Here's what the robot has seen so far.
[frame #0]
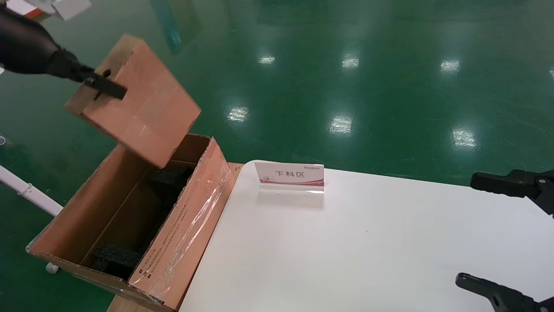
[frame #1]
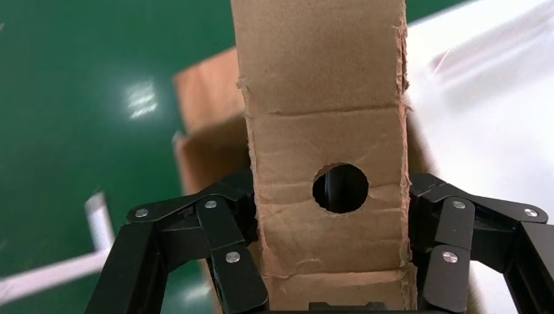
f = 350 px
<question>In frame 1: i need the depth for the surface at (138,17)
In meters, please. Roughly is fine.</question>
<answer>0.63 m</answer>
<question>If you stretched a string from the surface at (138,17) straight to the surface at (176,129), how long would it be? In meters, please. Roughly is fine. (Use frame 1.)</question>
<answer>0.21 m</answer>
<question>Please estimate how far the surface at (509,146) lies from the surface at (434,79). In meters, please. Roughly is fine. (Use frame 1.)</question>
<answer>0.15 m</answer>
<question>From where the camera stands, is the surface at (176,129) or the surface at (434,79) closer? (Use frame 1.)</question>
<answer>the surface at (434,79)</answer>
